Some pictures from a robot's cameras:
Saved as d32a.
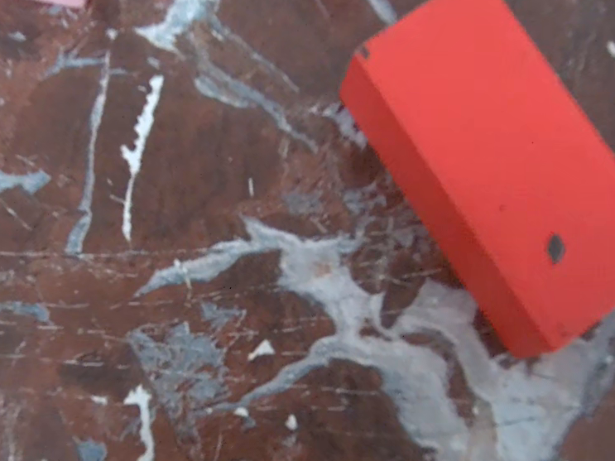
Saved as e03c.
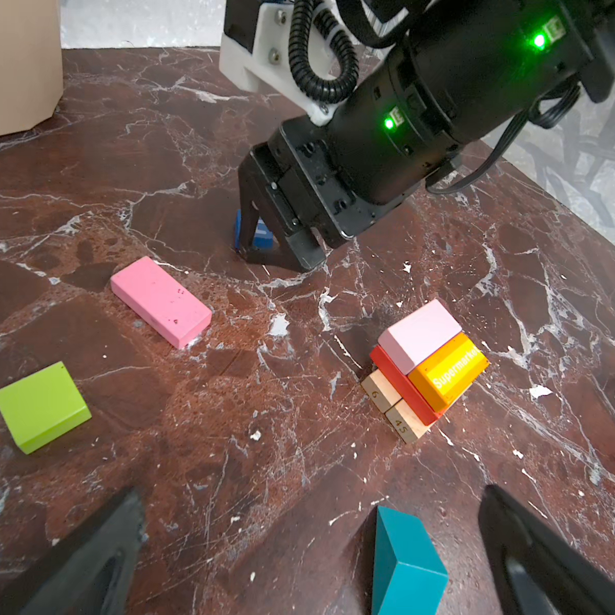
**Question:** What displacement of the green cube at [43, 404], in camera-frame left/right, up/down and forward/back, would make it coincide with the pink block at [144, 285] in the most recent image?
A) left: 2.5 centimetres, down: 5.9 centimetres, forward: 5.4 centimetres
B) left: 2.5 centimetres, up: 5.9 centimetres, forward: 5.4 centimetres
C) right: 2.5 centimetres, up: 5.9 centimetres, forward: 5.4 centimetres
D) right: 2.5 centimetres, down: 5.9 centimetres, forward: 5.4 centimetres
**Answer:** C) right: 2.5 centimetres, up: 5.9 centimetres, forward: 5.4 centimetres

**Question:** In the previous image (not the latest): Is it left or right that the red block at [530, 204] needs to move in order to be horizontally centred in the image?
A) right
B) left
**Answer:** B) left

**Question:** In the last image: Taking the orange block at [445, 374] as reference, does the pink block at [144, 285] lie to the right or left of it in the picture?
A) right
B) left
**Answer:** B) left

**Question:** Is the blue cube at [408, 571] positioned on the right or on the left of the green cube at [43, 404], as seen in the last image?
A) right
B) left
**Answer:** A) right

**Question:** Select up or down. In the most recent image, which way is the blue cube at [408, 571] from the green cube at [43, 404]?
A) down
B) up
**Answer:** A) down

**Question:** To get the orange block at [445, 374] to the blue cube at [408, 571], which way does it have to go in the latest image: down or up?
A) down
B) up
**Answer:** A) down

